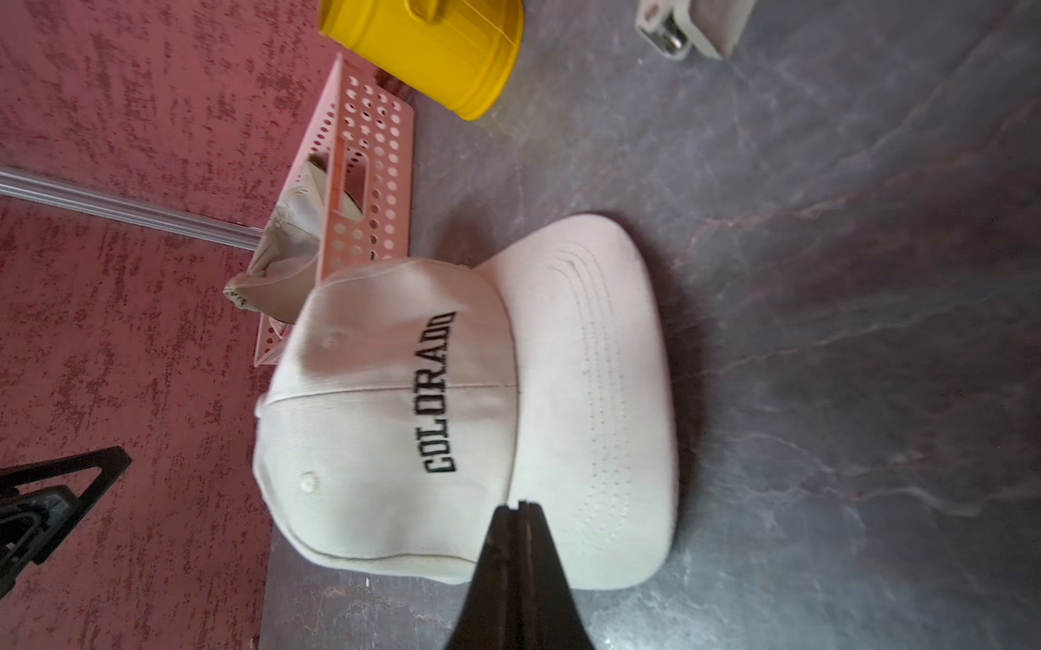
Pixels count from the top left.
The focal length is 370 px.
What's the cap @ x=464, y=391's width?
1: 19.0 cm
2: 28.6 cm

1

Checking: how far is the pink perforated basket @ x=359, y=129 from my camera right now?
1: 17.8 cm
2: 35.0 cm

2

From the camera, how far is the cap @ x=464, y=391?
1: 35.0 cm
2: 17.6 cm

2

